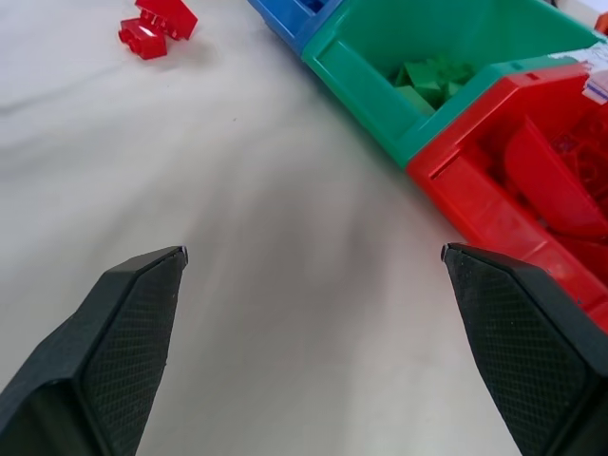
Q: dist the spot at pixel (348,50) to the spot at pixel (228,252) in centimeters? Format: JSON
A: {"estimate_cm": 15.3}
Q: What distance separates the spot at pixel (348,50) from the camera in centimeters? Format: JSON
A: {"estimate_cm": 24.3}
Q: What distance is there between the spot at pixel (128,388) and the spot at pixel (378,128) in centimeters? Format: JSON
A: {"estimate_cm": 19.8}
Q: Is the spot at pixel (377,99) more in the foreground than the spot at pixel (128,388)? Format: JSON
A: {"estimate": false}
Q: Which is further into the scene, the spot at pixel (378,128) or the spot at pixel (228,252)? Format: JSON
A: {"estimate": "spot at pixel (378,128)"}
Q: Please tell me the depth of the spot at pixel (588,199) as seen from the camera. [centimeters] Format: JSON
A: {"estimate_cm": 17.6}
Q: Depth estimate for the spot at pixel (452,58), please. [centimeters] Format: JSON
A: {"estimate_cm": 32.8}
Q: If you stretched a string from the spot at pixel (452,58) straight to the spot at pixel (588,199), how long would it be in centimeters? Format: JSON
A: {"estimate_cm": 20.3}
